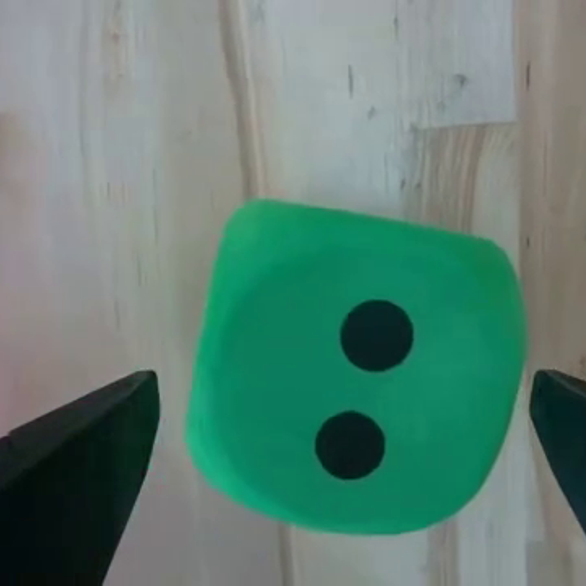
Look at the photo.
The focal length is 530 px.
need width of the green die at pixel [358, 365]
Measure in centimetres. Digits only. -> 7.5
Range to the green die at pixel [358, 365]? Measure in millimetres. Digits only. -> 121
